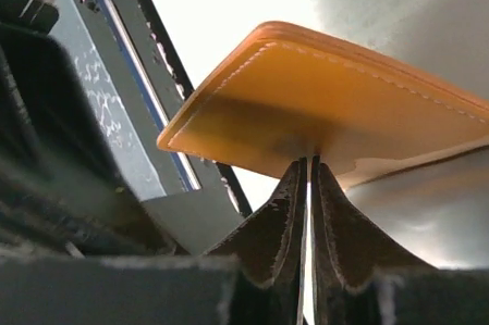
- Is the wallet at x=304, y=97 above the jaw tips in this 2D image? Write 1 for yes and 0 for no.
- 1
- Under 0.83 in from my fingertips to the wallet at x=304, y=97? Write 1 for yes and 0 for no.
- 0
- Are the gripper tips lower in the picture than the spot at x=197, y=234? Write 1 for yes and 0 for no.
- 0
